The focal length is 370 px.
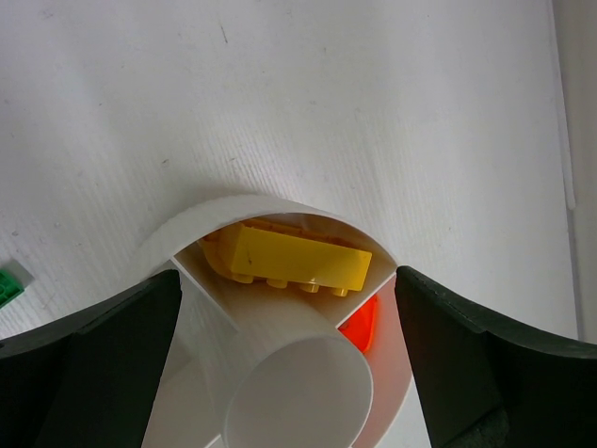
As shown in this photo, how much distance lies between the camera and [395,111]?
0.269 meters

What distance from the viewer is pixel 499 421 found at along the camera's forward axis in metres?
0.071

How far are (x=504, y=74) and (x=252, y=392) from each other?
1.016ft

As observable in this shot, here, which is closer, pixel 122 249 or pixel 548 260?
pixel 122 249

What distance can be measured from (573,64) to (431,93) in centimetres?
15.9

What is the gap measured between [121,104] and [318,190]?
0.428 feet

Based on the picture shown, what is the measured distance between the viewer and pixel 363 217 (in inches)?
10.83

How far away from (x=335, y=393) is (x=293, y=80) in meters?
0.183

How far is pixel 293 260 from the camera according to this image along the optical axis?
156 mm

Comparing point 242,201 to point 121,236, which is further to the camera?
point 121,236

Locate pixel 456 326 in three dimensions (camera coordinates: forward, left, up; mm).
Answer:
(90, -39, -25)

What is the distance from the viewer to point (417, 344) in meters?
0.121

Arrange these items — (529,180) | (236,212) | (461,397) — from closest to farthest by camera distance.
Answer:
(461,397), (236,212), (529,180)

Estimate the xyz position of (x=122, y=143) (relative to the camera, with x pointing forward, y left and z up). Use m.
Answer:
(0.207, 0.098, 0.045)

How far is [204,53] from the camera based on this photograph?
21.5cm

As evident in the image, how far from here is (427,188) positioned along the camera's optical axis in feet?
0.960

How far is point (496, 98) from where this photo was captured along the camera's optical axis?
0.304m

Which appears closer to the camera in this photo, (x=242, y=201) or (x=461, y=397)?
(x=461, y=397)

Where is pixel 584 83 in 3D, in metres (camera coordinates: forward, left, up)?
(0.329, -0.255, 0.126)

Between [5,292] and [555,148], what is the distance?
0.431 m

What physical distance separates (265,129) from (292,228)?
3.96 inches

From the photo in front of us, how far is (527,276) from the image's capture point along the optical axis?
359 mm

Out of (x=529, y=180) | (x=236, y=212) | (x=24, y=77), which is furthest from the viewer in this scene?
(x=529, y=180)
